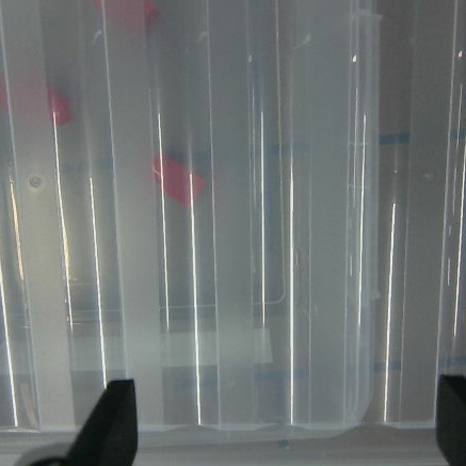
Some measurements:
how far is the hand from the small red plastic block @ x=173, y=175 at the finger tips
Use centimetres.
approx. 18.3cm
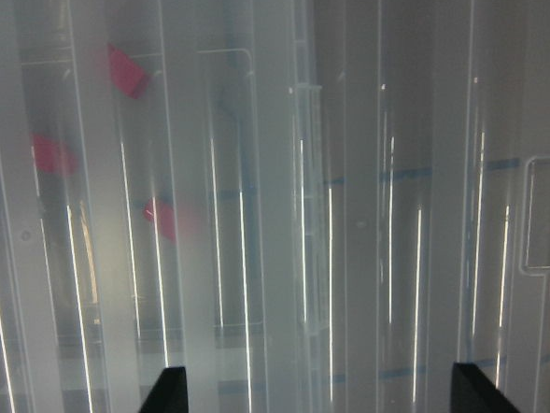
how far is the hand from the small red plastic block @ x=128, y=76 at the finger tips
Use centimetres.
approx. 24.4cm
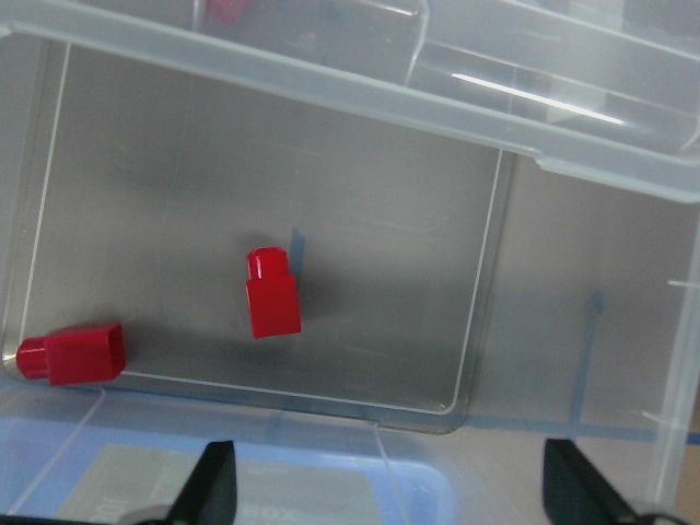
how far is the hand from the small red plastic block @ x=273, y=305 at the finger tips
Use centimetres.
approx. 17.7cm
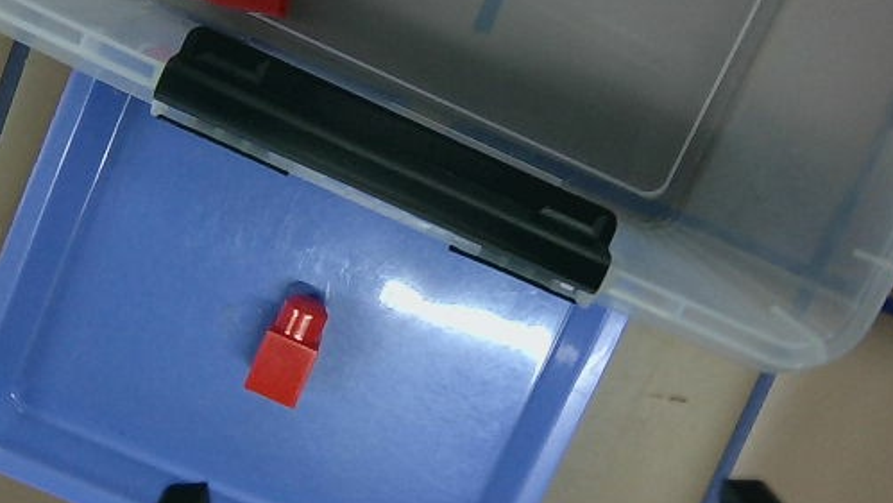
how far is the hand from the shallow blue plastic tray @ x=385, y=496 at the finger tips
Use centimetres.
approx. 36.6cm
